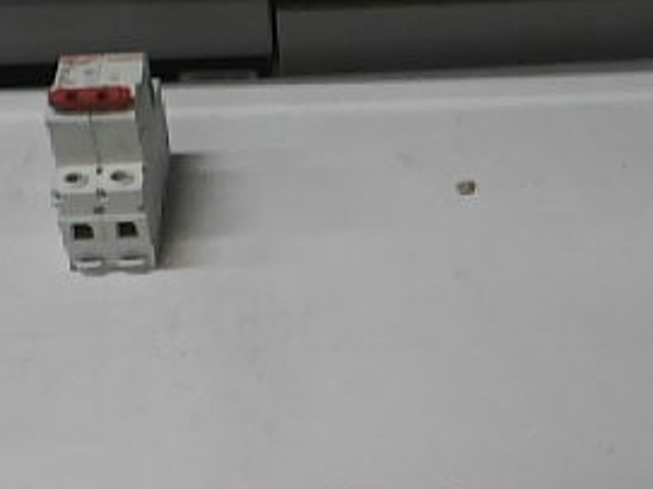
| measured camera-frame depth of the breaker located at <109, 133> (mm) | 453 |
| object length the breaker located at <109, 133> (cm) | 8.4 |
